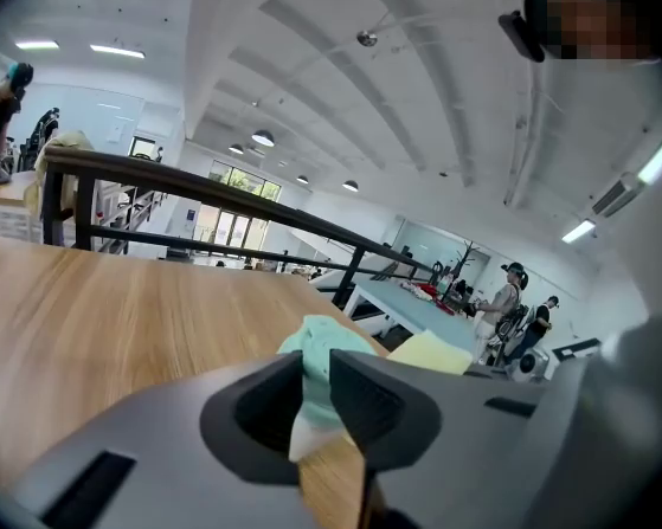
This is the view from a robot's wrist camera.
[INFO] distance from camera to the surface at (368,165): 5.65 metres
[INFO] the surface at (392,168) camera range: 5.27 metres
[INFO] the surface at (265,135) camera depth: 2.98 metres
